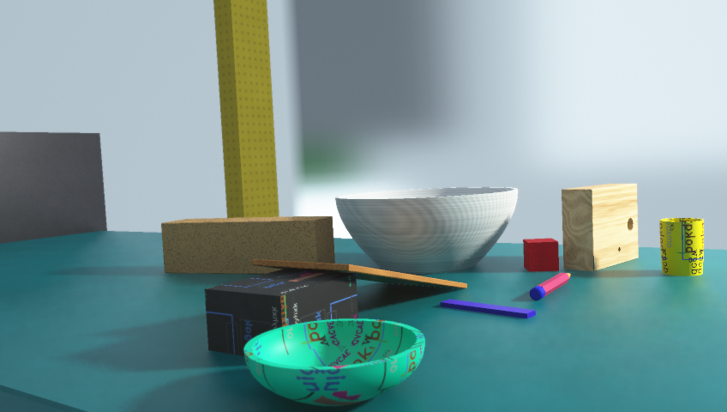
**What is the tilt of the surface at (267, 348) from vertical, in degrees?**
18 degrees

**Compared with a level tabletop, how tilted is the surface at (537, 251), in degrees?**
90 degrees

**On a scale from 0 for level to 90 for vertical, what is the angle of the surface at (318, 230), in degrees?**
90 degrees

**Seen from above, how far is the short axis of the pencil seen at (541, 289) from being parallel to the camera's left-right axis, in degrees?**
34 degrees

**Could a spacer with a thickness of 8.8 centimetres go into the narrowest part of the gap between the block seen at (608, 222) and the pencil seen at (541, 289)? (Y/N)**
N

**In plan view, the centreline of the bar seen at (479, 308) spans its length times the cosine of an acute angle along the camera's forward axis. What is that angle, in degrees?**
48 degrees

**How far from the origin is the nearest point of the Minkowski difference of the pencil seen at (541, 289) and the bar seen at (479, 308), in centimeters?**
3.8 centimetres

